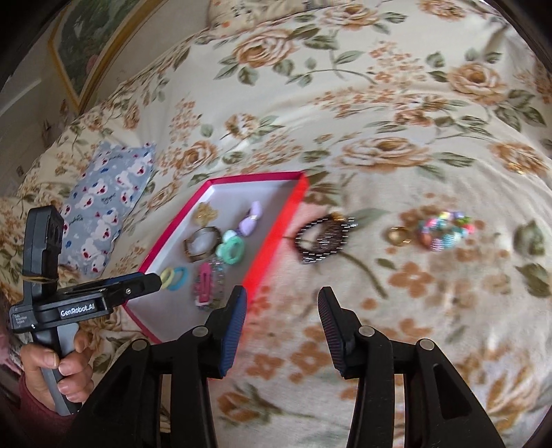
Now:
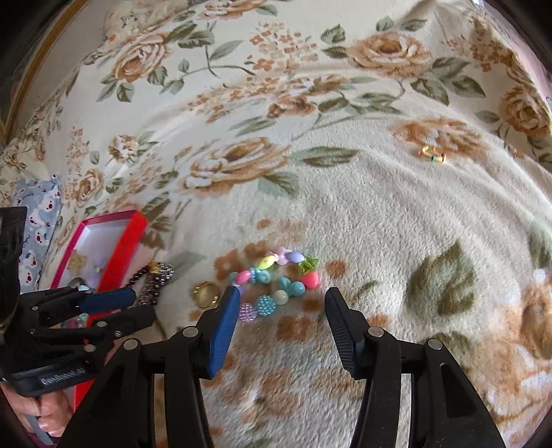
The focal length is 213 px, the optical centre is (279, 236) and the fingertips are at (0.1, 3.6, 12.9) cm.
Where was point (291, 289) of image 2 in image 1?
[461, 232]
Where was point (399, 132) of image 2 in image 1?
[494, 151]
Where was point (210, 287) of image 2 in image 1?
[400, 231]
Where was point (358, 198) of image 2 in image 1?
[482, 188]
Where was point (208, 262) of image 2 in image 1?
[393, 215]
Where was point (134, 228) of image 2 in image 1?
[300, 187]
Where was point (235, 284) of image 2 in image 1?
[427, 228]
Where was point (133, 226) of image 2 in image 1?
[300, 186]
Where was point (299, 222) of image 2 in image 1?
[453, 197]
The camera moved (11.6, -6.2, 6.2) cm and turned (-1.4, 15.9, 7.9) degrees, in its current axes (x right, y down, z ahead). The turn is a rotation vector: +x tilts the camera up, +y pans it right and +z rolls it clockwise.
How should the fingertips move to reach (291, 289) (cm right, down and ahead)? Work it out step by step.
Same point in image 1: (461, 232)
Lens distortion: too large to triangulate
Depth by eye ≈ 12.9 cm
Right of the camera = (x - centre x) · depth / focal length = (291 - 279) · 12.9 / 213 = 0.7 cm
Down from the camera = (y - centre y) · depth / focal length = (289 - 236) · 12.9 / 213 = 3.2 cm
Offset = (right, down, depth) - fingertips = (0.7, 3.2, 12.9) - (0.1, 3.6, 12.9) = (0.6, -0.4, 0.0) cm
Would closing now pinch that exact spot? yes
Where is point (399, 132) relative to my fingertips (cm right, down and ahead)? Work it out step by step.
Same point in image 1: (494, 151)
Lens distortion: too large to triangulate
Depth by eye ≈ 19.8 cm
Right of the camera ≈ 14.0 cm
Down from the camera ≈ -12.1 cm
Offset = (right, down, depth) - fingertips = (14.0, -12.1, 19.8) - (0.1, 3.6, 12.9) = (13.9, -15.7, 6.9) cm
Would closing now pinch that exact spot? no
